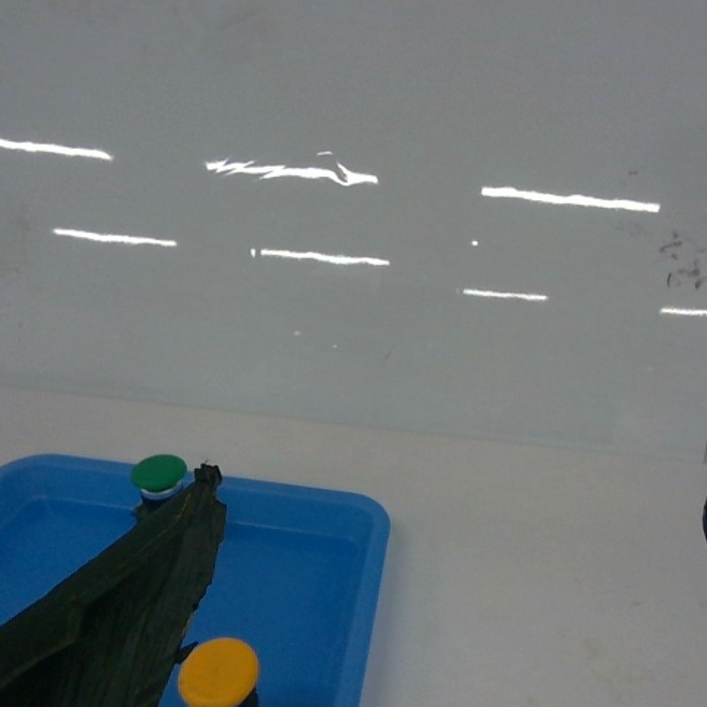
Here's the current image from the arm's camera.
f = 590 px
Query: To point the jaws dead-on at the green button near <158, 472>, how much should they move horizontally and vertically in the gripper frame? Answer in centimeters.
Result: 19.1cm to the left, 20.2cm down
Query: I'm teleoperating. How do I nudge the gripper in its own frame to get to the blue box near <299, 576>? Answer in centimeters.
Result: 9.4cm to the left, 28.3cm down, 22.5cm forward
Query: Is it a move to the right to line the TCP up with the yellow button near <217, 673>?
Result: No
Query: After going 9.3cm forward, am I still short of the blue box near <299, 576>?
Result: Yes
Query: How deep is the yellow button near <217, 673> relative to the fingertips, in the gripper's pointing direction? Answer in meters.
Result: Approximately 0.097m
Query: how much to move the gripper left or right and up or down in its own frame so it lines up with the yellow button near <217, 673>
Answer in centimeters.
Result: 10.4cm to the left, 20.2cm down
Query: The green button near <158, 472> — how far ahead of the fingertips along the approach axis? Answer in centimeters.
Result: Approximately 24.6cm
